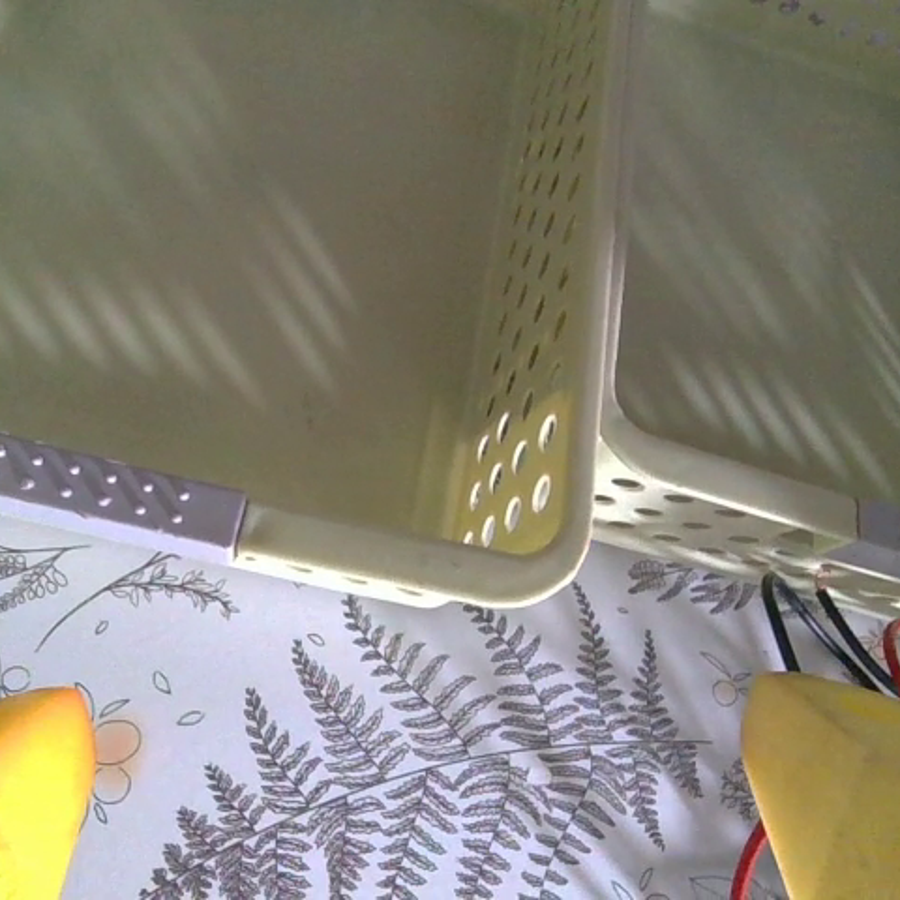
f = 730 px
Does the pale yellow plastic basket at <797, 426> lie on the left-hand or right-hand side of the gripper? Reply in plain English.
Right for the pale yellow plastic basket at <797, 426>.
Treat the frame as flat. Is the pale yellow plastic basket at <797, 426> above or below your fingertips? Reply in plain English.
In the frame, the pale yellow plastic basket at <797, 426> is above the fingertips.
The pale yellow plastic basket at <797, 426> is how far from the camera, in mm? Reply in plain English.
Close to 267 millimetres.
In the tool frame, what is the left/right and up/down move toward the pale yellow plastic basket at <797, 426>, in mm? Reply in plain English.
It's 143 millimetres to the right and 37 millimetres down in the gripper's frame.
